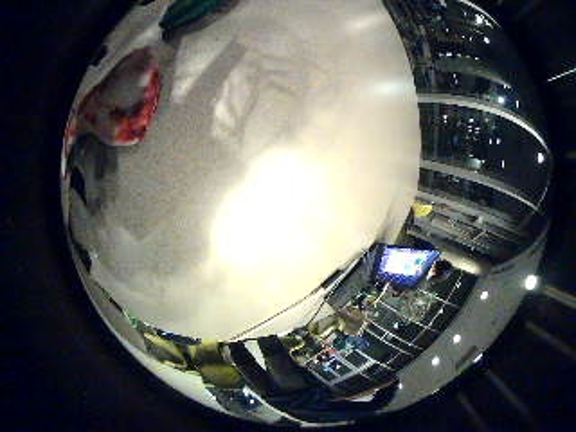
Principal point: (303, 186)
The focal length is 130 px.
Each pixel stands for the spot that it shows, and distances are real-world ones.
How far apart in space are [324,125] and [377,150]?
15.6 centimetres

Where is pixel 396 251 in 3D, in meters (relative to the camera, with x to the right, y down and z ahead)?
(0.308, 0.240, 0.363)

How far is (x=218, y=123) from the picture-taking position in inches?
3.47

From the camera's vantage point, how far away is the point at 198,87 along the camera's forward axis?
0.07m

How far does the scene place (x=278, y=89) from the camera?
0.11 meters

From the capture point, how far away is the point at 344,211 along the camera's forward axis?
0.23m

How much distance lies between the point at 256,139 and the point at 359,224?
27.0 centimetres

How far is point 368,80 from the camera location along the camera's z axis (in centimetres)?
18.6

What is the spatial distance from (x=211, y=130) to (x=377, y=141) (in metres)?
0.27

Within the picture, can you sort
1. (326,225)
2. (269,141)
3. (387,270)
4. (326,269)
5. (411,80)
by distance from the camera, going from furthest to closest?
1. (387,270)
2. (411,80)
3. (326,269)
4. (326,225)
5. (269,141)

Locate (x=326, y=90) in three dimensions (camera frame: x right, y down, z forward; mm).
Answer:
(26, -106, 143)

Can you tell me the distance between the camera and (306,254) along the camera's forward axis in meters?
0.19

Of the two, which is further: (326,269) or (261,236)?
(326,269)

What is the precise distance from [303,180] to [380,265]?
0.56 metres

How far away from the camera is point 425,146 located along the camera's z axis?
2272 millimetres

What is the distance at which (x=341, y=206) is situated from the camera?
21.5 centimetres

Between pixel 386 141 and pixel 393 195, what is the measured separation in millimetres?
214

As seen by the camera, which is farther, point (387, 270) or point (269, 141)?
point (387, 270)

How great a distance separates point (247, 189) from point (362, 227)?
0.28 m

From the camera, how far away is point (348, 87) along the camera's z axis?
0.533ft

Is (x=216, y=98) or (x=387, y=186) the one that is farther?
(x=387, y=186)

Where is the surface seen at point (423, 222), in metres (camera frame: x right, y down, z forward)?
(3.279, 1.181, 2.841)

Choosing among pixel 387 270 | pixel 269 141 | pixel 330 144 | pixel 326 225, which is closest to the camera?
pixel 269 141
